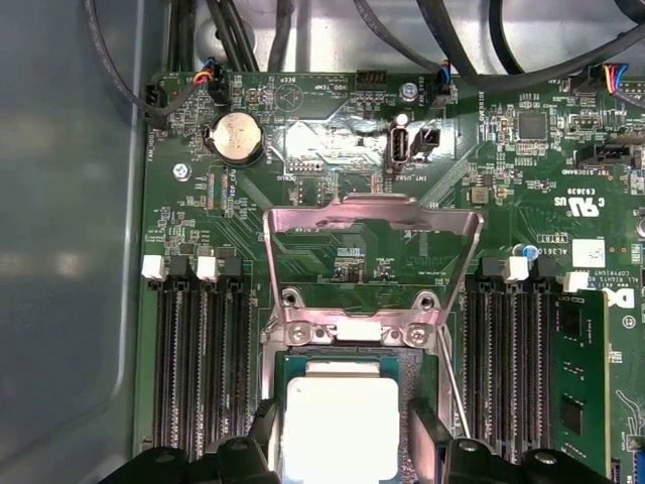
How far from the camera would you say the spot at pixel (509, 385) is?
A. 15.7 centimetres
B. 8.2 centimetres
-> A.
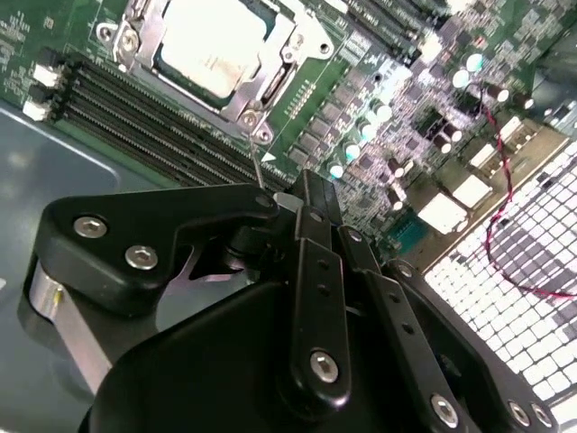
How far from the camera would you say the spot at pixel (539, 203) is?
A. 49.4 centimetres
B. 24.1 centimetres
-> B.
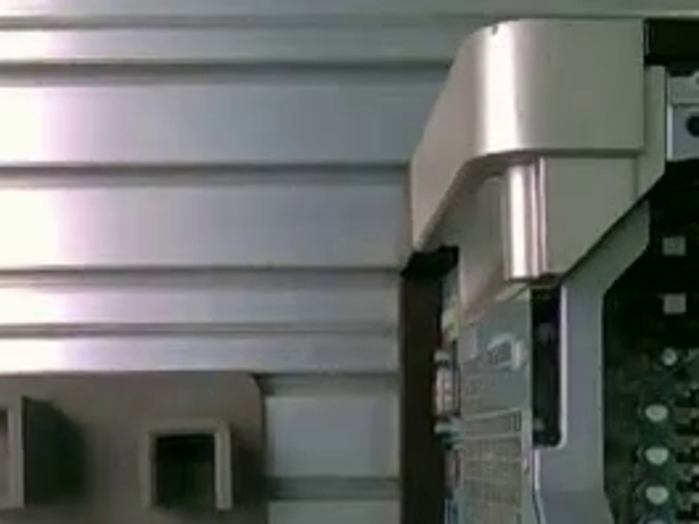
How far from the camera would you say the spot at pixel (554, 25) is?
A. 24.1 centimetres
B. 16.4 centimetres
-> A.
